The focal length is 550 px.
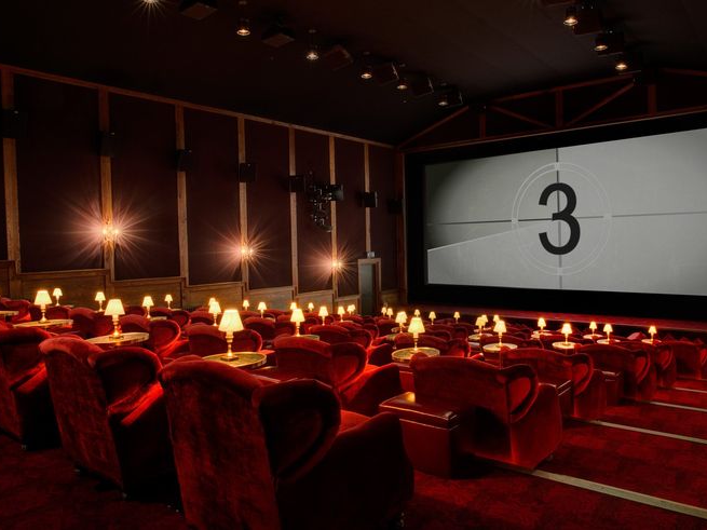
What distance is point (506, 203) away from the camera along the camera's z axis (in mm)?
12798

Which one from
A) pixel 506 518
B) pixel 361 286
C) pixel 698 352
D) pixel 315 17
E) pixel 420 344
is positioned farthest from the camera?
pixel 361 286

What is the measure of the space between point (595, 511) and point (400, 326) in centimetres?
388

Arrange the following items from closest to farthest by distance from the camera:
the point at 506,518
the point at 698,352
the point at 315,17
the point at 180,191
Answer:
the point at 506,518 → the point at 698,352 → the point at 315,17 → the point at 180,191

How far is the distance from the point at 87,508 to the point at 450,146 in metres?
12.4

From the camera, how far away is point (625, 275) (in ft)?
37.1

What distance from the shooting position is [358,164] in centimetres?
1386

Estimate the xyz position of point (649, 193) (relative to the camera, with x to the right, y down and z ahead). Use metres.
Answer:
(5.87, -1.41, 10.92)

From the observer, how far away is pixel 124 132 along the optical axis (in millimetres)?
9426

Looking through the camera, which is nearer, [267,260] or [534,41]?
[534,41]

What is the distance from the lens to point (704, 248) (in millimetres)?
10370

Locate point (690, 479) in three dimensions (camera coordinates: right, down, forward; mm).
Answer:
(1762, 1124, 2881)

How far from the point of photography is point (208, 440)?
2.07m

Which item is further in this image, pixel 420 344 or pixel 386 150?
pixel 386 150

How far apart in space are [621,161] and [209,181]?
27.4ft

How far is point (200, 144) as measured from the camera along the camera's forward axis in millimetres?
10538

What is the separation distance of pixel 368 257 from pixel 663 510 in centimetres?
1152

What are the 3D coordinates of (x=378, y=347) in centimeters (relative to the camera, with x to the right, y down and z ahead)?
(22, 74, 491)

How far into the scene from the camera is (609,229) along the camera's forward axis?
1144 cm

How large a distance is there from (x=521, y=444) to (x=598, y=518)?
20.9 inches

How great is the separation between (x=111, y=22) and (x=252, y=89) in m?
3.07

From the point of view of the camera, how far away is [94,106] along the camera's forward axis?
29.6 feet

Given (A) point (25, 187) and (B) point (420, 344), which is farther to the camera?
(A) point (25, 187)
